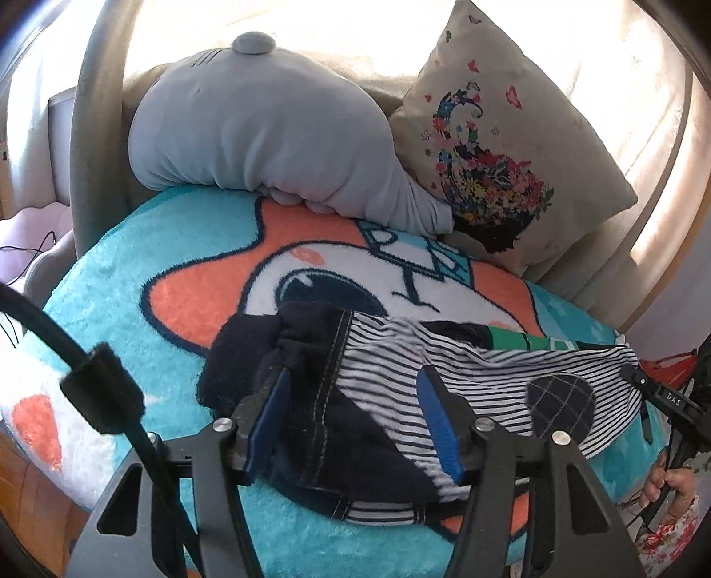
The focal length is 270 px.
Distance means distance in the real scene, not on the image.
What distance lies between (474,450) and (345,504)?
3.64 inches

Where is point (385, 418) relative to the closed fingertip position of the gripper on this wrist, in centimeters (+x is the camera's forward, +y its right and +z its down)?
(1.6, 1.8, 3.4)

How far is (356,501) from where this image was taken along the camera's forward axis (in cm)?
11.8

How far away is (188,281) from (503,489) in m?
0.232

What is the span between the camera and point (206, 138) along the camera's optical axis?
22.3 cm

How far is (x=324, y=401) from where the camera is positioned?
13.9 cm

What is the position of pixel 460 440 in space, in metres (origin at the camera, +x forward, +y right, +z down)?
(0.068, 0.031, 0.042)

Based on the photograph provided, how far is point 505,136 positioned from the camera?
0.228 m

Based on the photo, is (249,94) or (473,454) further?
(249,94)

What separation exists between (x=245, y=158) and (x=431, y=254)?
25.6 cm

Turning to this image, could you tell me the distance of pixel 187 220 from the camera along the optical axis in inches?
9.61

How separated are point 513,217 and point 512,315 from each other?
0.422 ft

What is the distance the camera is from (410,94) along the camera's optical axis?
260 millimetres

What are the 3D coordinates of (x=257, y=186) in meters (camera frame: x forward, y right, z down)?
(0.307, -0.121, -0.140)

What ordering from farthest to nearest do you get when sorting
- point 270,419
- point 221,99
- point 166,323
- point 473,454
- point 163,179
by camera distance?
point 163,179, point 221,99, point 166,323, point 270,419, point 473,454

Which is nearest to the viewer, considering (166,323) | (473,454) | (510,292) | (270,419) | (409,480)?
(473,454)

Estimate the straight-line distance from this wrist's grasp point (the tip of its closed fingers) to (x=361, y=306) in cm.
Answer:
11.7

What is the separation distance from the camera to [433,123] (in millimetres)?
260

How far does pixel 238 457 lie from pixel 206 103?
0.306 metres

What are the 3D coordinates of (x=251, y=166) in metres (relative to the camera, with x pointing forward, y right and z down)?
(0.262, -0.114, -0.146)

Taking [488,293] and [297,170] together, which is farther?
[488,293]

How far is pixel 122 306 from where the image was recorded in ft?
0.496

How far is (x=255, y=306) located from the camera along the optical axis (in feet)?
0.663

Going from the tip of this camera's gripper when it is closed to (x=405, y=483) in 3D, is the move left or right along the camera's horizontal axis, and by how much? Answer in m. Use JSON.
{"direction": "right", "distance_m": 0.028}

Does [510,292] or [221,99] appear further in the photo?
[510,292]

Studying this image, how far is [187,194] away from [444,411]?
34.8cm

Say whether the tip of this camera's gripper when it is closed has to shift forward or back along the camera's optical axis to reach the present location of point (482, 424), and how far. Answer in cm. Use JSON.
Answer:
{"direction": "back", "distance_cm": 6.0}
